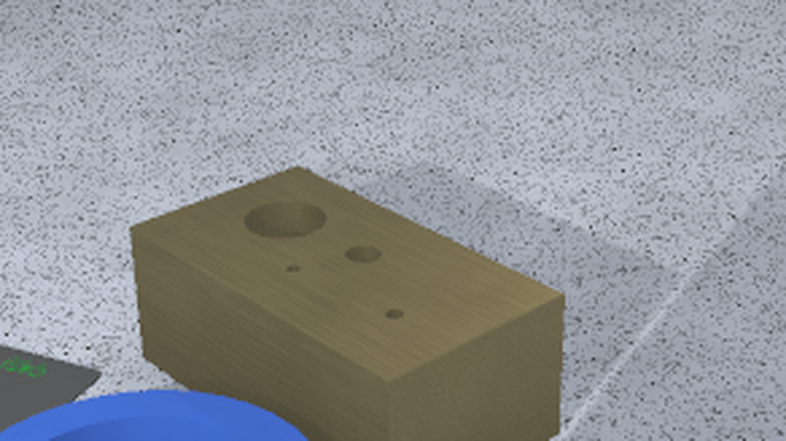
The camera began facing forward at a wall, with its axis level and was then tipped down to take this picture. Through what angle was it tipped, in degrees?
27
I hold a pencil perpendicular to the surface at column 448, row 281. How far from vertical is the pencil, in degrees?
0
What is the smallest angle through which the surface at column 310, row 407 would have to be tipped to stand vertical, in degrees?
0
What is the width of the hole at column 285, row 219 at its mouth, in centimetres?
2.6
